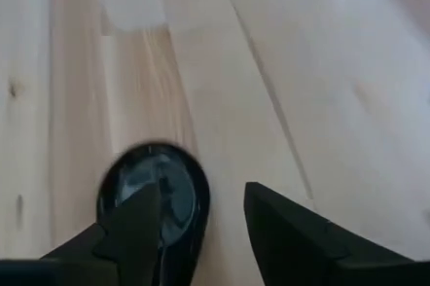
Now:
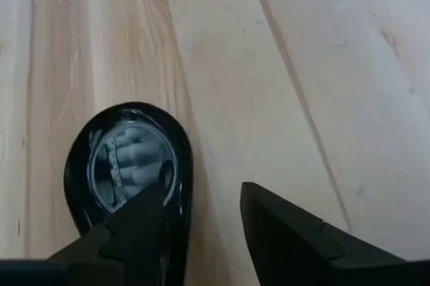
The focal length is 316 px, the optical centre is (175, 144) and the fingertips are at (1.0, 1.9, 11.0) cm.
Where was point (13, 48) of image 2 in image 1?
[33, 91]
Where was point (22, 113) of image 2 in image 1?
[45, 151]
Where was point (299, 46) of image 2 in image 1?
[287, 97]
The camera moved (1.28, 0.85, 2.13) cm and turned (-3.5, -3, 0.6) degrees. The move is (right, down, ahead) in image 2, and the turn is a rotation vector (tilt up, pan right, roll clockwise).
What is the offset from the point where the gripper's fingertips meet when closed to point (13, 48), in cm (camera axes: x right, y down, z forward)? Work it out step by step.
Same point in image 1: (33, 91)
Lens distortion: small
With the camera's turn undone = (33, 91) rotated by (3.5, 3, -0.6) degrees = (50, 74)
Shift in x = 50 - 13 = 37 px
Pixels from centre = 50 - 175 = -125 px
Depth = (focal length * move right - pixels from centre * move ahead) / shift = (316 * 1.28 - (-125) * 2.13) / 37 = (404.48 - (-266.25)) / 37 = 670.73 / 37 = 18.1 cm
Right of the camera ≈ -9.4 cm
Down from the camera ≈ -5.6 cm
Offset = (right, down, depth) - fingertips = (-9.4, -5.6, 18.1) - (1.0, 1.9, 11.0) = (-10.4, -7.5, 7.1) cm
Would closing now pinch that exact spot? no
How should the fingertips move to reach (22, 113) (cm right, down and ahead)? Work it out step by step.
Same point in image 1: (45, 151)
Lens distortion: small
With the camera's turn undone = (45, 151) rotated by (3.5, 3, -0.6) degrees = (64, 133)
Shift in x = 64 - 22 = 42 px
Pixels from centre = 64 - 175 = -111 px
Depth = (focal length * move right - pixels from centre * move ahead) / shift = (316 * 1.28 - (-111) * 2.13) / 42 = (404.48 - (-236.43)) / 42 = 640.91 / 42 = 15.3 cm
Right of the camera = (x - centre x) * depth / focal length = (22 - 175) * 15.3 / 316 = -7.4 cm
Down from the camera = (y - centre y) * depth / focal length = (113 - 144) * 15.3 / 316 = -1.5 cm
Offset = (right, down, depth) - fingertips = (-7.4, -1.5, 15.3) - (1.0, 1.9, 11.0) = (-8.4, -3.4, 4.3) cm
Would closing now pinch that exact spot? no
